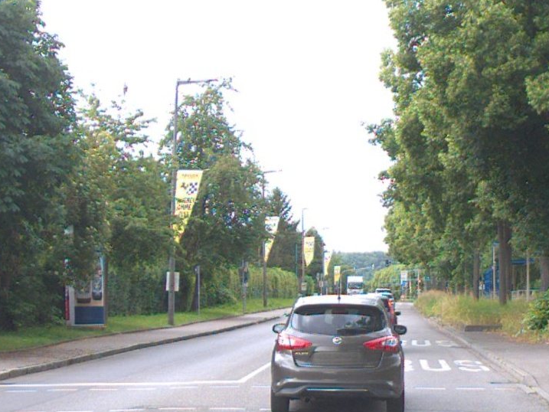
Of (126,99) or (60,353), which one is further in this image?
(126,99)

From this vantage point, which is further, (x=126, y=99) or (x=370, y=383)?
(x=126, y=99)

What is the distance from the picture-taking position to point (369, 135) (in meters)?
49.7

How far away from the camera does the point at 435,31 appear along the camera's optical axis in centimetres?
3424

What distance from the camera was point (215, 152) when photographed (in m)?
76.4

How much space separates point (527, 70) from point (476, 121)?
1808 mm

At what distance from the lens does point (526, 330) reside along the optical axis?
37133 mm

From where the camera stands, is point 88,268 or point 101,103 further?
point 101,103

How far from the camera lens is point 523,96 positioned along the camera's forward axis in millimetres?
32951

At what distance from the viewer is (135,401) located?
18413mm

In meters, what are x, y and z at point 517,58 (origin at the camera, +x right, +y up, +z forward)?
(6.36, 3.67, 32.47)

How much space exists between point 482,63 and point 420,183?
11.4m

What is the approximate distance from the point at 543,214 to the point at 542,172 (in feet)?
6.52

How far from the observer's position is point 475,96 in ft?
106

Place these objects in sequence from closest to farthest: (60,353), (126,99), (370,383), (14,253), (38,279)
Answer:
(370,383) → (60,353) → (14,253) → (38,279) → (126,99)

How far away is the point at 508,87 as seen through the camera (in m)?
32.6

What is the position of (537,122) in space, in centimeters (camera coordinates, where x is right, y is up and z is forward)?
(753, 229, 3528)

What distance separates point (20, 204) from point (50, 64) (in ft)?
12.3

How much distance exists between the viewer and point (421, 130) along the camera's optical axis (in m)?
44.0

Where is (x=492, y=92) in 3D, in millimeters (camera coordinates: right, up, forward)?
(5721, 2837, 32401)

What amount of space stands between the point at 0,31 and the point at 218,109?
46401 millimetres

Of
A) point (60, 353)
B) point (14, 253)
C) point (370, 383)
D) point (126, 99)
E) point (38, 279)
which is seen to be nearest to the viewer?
point (370, 383)

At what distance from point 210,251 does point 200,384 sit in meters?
53.0
